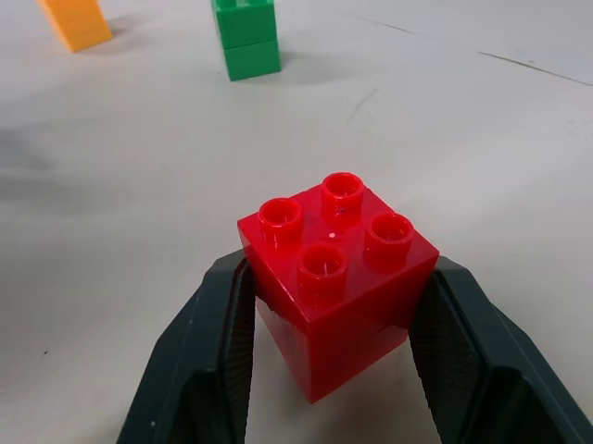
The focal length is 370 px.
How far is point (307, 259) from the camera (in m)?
0.07
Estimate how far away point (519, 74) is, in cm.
17.6
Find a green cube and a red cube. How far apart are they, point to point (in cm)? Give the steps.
Green cube: pixel (258, 59), depth ≈ 19.8 cm
Red cube: pixel (343, 265), depth ≈ 6.7 cm
Difference across the image ≈ 10.0 cm
Depth difference = 19.8 - 6.7 = 13.1 cm
Distance = sqrt(difference across the image^2 + depth difference^2) = sqrt(10.0^2 + 13.1^2) = 16.5 cm
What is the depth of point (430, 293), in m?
0.08
